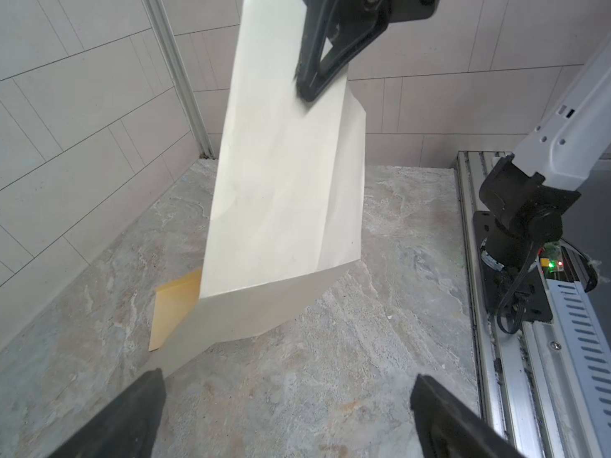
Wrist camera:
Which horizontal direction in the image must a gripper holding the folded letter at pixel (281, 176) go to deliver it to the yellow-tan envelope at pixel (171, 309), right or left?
Left.
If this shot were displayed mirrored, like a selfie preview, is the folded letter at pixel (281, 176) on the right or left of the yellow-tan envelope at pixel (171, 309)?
Left.
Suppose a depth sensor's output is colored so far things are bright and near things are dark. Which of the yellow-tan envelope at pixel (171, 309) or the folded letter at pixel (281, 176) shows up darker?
The folded letter.
